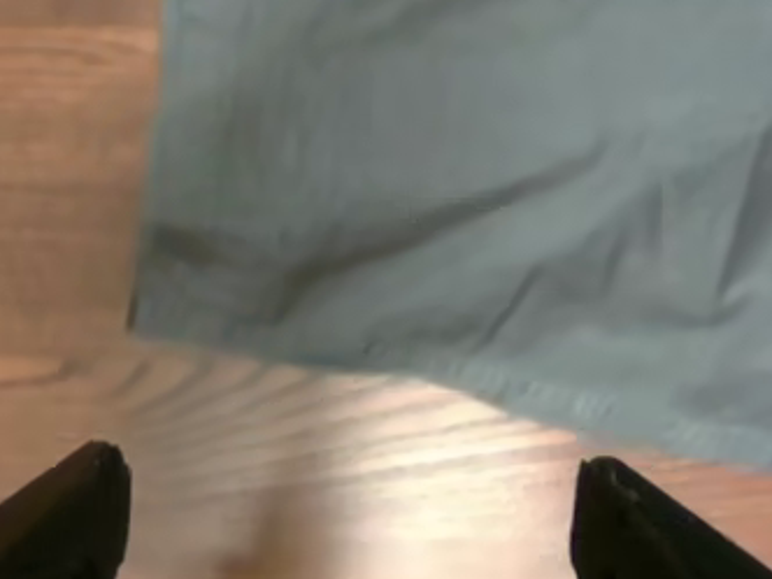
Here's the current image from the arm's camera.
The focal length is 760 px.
**Tell me if the pale grey cloth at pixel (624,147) is further right than the fingers. Reply YES or NO.**
YES

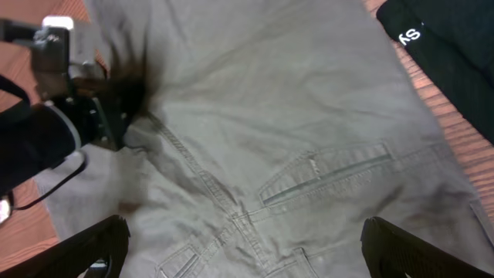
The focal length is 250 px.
**Tell me if the cloth at pixel (455,76) is further right than the fingers. Reply YES or NO.**
YES

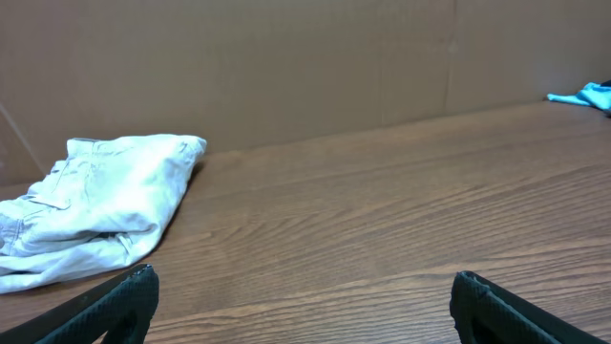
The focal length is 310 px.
**Tell me if the cloth at pixel (86,224) is further right than the fingers. Reply YES or NO.**
NO

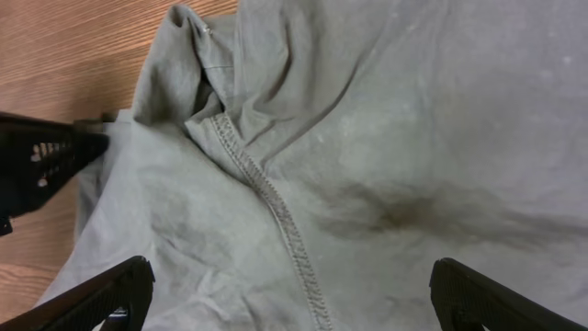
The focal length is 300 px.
**Tell me if the cloth at pixel (356,148) is further right than the fingers. Reply YES or NO.**
YES

